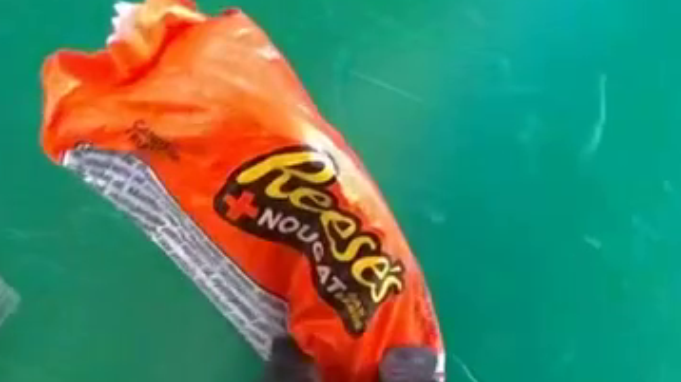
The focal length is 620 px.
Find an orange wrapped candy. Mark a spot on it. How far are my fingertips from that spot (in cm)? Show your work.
Where the fingertips would meet: at (359, 381), depth ≈ 10.9 cm
Orange wrapped candy: at (246, 213), depth ≈ 10.0 cm
Forward = object depth − fingertip depth = 10.0 − 10.9 = -0.9 cm
Right of the fingertips ≈ -1.9 cm
Down from the fingertips ≈ -2.9 cm
Straight-line distance = √(forward² + right² + down²) = √((-0.9)² + (-1.9)² + (-2.9)²) = 3.6 cm
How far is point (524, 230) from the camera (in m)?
0.112
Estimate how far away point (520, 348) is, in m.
0.107
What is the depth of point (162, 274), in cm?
10.9
